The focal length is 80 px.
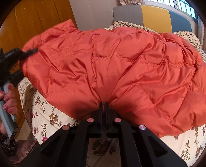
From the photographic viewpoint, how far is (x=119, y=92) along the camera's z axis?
0.113 meters

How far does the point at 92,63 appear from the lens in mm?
133

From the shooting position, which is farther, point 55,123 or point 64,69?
point 64,69

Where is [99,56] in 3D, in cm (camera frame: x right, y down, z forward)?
(-0.6, -5.3, 13.5)

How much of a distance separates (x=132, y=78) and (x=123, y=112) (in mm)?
51

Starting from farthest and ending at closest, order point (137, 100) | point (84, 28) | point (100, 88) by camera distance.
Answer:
point (84, 28) → point (100, 88) → point (137, 100)

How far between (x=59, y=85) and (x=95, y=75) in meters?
0.071

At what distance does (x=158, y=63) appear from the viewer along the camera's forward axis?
11.9 cm

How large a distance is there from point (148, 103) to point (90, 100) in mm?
85

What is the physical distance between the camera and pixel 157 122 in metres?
0.080

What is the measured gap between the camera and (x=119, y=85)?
0.116 meters

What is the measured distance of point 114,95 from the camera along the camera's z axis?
115mm

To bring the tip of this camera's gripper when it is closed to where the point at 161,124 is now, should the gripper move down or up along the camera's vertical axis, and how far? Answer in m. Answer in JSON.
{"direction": "down", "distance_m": 0.018}

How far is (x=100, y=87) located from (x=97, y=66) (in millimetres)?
36

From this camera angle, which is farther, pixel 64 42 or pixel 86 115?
pixel 64 42

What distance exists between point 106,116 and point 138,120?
45 mm

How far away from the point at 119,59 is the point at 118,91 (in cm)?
5.3

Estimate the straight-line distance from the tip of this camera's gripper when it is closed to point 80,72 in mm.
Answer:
73

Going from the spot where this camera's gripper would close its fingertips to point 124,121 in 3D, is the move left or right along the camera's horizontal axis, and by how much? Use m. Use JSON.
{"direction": "right", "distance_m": 0.020}

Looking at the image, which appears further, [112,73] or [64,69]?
[64,69]

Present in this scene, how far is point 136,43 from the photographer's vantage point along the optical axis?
123mm

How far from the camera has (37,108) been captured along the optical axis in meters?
0.134

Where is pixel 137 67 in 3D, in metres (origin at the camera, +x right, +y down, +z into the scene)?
(0.056, -0.030, 0.118)

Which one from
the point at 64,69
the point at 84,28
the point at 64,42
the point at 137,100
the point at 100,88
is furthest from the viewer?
the point at 84,28

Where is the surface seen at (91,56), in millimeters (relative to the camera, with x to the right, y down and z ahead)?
(-21, -54, 140)

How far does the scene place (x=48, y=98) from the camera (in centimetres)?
12.0

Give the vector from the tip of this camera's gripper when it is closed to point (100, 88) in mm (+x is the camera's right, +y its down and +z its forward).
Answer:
(-4, -32, -8)
